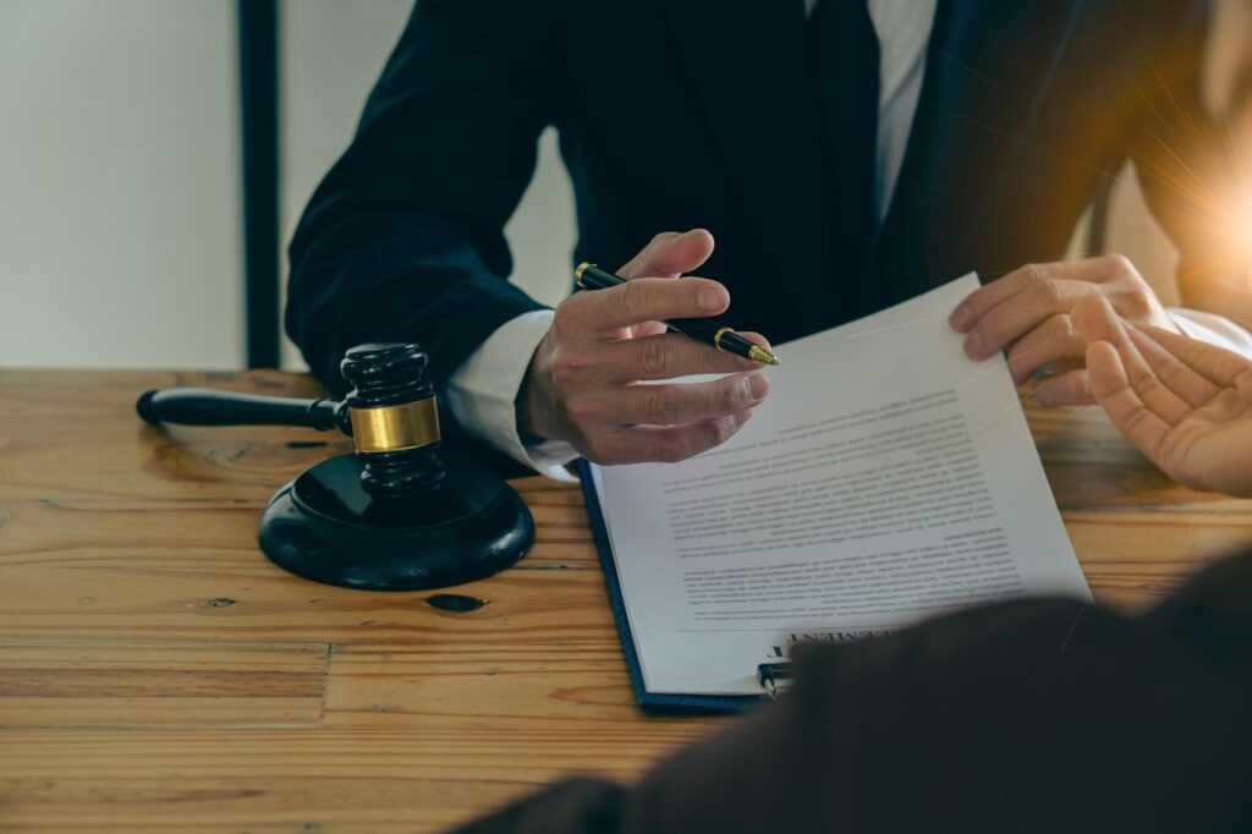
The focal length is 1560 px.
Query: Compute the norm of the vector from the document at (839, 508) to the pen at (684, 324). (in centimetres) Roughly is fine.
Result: 12 centimetres
